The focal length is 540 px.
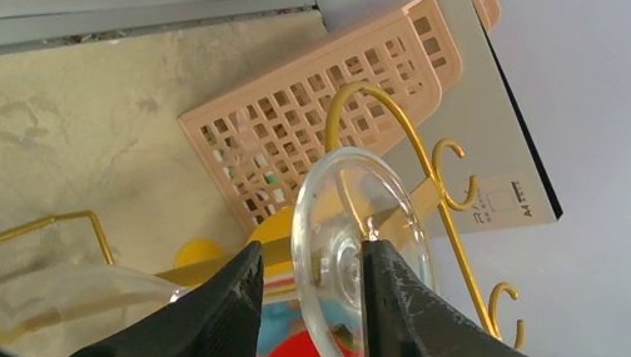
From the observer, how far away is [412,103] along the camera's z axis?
0.448m

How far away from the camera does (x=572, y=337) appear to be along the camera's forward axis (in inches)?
34.31

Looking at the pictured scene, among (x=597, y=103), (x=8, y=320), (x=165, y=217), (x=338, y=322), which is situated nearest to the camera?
(x=338, y=322)

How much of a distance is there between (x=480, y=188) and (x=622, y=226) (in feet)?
1.273

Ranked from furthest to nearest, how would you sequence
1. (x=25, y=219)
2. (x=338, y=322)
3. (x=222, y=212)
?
(x=222, y=212) > (x=25, y=219) > (x=338, y=322)

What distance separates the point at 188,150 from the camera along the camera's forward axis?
1.876 feet

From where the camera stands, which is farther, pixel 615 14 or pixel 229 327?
pixel 615 14

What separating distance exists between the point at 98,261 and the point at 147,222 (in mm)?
60

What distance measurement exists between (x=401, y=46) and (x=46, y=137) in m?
0.301

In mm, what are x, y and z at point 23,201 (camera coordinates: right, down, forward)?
(-224, 17, 427)

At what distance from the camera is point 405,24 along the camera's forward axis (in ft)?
1.374

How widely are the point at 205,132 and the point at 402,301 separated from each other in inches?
19.48

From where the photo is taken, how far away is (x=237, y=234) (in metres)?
0.595

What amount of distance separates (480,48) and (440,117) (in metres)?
0.079

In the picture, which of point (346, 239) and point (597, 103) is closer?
point (346, 239)

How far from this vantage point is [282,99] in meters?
0.514

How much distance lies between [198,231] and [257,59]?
0.853 ft

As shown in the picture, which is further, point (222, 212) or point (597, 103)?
point (597, 103)

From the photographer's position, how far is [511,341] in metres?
0.929

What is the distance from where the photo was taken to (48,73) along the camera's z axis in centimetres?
47.0

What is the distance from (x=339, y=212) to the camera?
0.504 feet

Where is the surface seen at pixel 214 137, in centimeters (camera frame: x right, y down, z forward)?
(-10.5, -4.4, 57.2)

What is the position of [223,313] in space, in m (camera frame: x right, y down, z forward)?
(-0.016, 0.024, 0.097)
